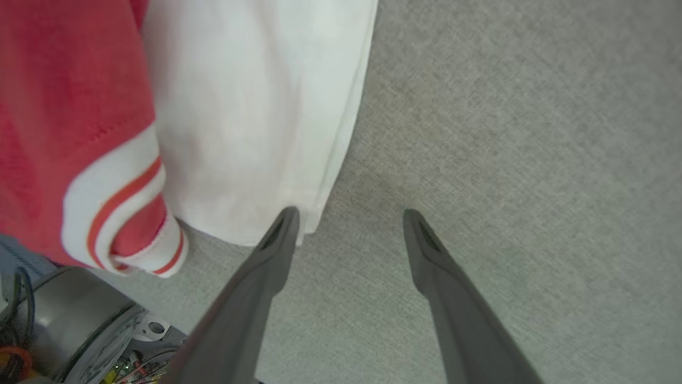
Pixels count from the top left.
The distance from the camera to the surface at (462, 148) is 10 centimeters.
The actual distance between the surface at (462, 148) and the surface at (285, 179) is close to 8 centimeters.
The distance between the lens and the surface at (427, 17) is 9 centimeters.
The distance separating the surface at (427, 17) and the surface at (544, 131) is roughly 6 centimeters.
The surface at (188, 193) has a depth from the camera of 13 centimeters.
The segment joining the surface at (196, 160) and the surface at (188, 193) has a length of 2 centimeters.
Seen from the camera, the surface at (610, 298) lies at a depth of 11 centimeters.
